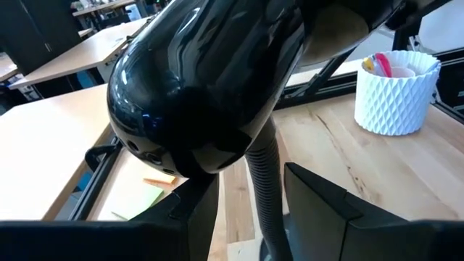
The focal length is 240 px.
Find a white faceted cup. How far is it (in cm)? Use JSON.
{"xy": [394, 98], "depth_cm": 38.5}
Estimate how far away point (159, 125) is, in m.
0.077
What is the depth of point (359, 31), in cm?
9.7
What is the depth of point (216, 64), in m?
0.076
